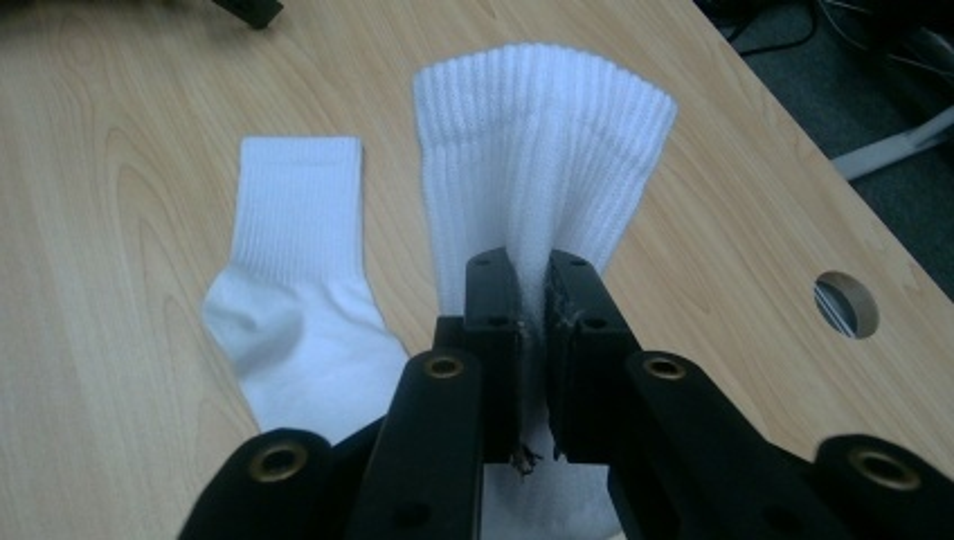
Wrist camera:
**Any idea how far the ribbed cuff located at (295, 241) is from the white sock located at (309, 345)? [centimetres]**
6

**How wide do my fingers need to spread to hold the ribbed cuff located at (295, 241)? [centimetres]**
7

